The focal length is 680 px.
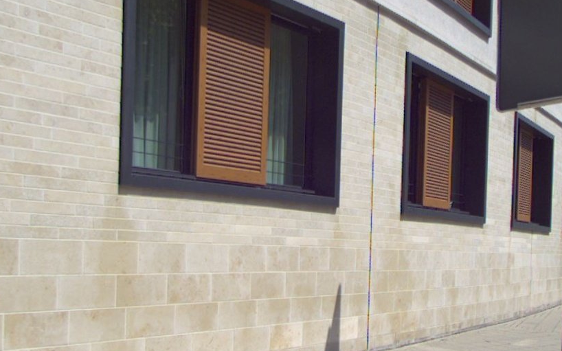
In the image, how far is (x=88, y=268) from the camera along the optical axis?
215 inches

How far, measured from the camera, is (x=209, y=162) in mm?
6722

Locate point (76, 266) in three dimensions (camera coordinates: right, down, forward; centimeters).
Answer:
(-163, 70, 539)

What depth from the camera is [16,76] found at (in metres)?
5.14

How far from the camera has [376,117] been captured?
8.62 meters

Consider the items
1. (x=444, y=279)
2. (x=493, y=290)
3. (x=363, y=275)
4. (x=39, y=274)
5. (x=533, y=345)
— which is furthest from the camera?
(x=493, y=290)

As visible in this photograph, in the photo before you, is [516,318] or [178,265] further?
[516,318]

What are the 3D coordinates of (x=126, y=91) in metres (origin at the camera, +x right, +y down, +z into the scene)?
(-1.28, -0.66, 5.77)

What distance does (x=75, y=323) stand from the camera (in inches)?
210

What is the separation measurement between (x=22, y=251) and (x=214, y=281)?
6.36ft

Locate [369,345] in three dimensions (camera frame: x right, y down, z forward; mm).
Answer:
(1117, 2037, 8348)

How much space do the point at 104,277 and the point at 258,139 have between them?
242cm

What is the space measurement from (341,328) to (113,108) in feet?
12.5

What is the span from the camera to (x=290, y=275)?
7.29 metres

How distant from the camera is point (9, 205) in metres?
5.04

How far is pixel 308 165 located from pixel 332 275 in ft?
4.19

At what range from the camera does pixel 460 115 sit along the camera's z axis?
40.0 ft

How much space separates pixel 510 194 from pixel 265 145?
6.76 metres

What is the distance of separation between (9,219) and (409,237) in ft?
18.6

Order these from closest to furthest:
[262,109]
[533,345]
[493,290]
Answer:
[262,109] < [533,345] < [493,290]

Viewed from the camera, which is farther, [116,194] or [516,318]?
[516,318]

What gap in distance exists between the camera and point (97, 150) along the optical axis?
561cm

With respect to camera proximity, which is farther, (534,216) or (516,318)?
(534,216)
